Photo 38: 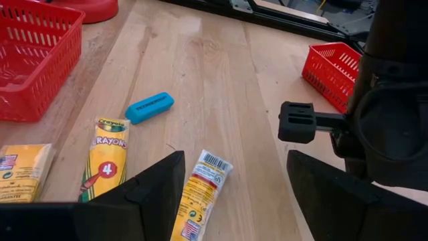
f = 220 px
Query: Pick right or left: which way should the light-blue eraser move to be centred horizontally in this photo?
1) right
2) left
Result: 1
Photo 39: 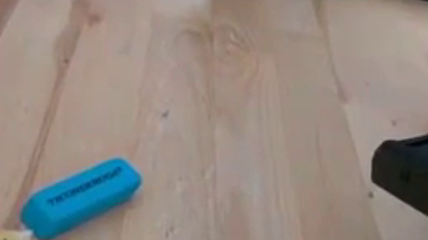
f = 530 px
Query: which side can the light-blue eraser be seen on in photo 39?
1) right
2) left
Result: 2
